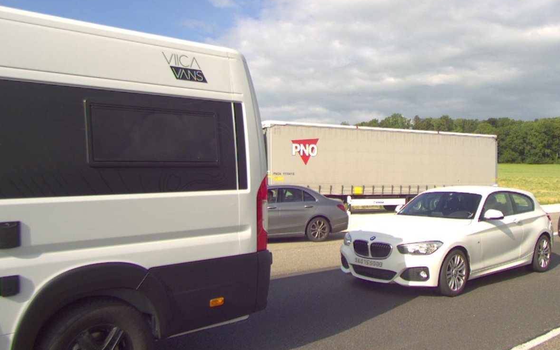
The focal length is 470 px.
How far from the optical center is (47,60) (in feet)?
9.67

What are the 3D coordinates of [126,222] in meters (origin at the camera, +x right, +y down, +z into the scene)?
(-0.99, 0.30, 3.13)

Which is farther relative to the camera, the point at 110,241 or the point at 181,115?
the point at 181,115

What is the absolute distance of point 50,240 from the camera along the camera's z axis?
287 centimetres

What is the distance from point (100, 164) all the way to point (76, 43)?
748mm

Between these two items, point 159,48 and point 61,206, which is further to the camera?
point 159,48

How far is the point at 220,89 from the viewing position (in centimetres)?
364

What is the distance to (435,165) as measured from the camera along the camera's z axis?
23.9 meters

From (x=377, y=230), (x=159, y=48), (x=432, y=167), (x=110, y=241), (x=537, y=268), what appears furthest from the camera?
(x=432, y=167)

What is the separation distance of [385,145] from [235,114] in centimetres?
1988

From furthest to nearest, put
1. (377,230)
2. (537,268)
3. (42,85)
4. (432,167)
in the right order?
(432,167) → (537,268) → (377,230) → (42,85)

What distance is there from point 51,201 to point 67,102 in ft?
1.95

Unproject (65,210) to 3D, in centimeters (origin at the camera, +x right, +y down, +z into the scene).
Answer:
(-129, 21, 293)

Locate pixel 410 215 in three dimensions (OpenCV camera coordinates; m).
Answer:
(1.94, 0.59, 6.94)

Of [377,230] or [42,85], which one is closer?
[42,85]

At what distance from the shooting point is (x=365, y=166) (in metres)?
22.3

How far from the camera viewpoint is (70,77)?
3.02 m

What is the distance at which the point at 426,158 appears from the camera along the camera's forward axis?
77.8 ft

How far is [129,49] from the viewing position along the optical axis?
10.7 feet

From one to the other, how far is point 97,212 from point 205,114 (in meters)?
1.03

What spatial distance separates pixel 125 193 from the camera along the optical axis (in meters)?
3.16

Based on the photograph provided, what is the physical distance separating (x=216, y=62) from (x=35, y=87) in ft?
4.26

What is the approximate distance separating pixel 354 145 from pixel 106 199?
64.4 feet
